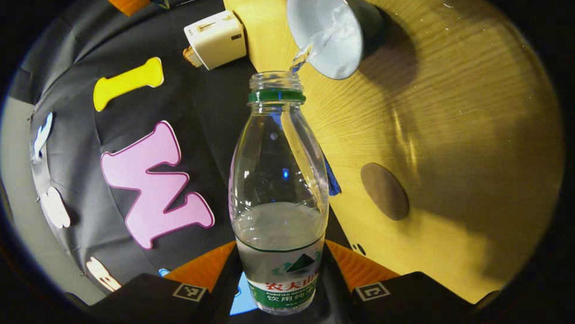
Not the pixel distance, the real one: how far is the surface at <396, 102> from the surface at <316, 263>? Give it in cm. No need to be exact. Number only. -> 15
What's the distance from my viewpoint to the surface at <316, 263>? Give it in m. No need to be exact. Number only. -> 0.11
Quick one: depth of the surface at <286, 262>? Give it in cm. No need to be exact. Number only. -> 10
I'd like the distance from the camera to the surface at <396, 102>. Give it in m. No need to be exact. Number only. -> 0.13
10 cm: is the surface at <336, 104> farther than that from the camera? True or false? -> True
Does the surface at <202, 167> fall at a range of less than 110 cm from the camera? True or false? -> True
